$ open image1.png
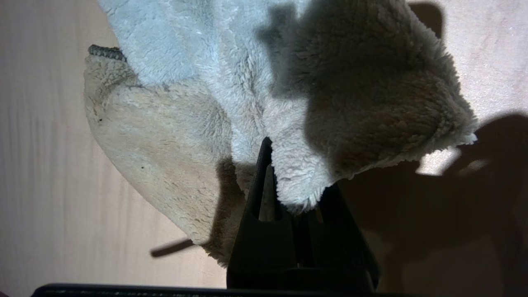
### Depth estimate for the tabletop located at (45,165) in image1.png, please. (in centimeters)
19.4 cm

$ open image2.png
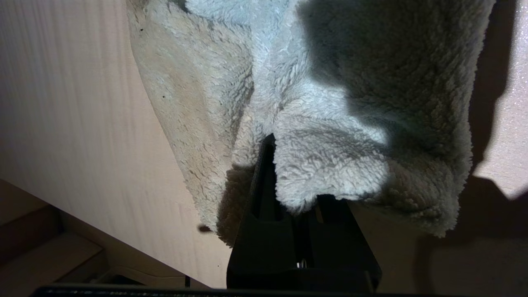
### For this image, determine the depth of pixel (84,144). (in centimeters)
21.9 cm

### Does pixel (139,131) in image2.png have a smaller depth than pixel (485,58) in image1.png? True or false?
false

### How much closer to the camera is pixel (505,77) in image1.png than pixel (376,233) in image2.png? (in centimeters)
3.6 cm

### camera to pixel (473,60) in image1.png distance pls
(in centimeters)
10.6 cm

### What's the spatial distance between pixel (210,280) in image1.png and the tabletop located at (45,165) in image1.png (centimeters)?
14.5 cm

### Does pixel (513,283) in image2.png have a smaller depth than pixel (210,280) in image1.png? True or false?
true

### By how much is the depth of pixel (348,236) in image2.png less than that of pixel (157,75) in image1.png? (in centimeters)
6.6 cm

